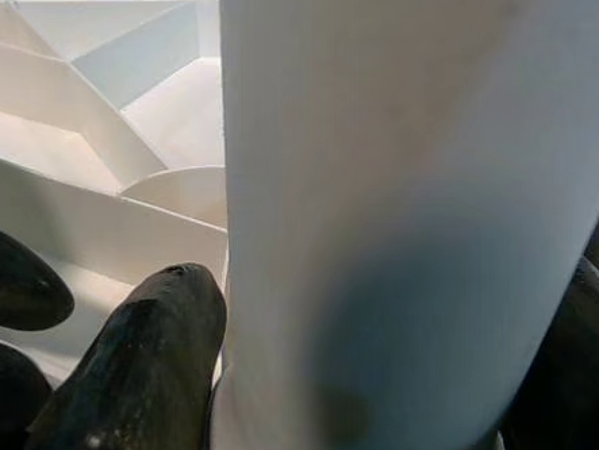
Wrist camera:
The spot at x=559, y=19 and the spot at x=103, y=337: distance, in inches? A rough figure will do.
about 2 in

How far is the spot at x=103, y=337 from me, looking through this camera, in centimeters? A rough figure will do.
about 7 cm

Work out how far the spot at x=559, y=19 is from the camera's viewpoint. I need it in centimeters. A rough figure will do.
about 5 cm

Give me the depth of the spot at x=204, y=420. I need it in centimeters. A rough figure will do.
about 7 cm

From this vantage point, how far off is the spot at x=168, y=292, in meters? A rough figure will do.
about 0.08 m

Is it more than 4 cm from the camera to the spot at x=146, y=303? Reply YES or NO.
YES

